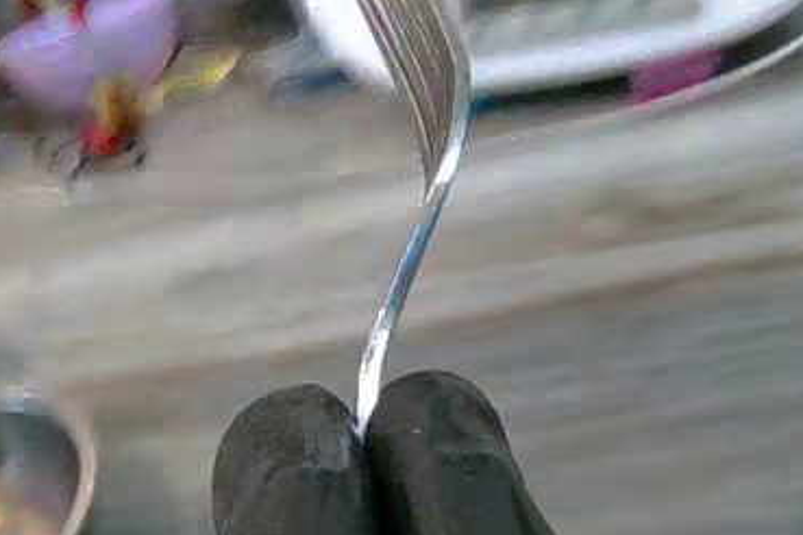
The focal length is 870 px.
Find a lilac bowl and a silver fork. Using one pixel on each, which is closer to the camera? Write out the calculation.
Lilac bowl: at (53, 59), depth ≈ 58.9 cm
Silver fork: at (412, 22), depth ≈ 12.9 cm
Depths: 12.9 < 58.9
Answer: silver fork
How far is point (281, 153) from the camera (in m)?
0.490
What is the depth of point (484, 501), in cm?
7.0
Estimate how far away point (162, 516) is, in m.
0.269
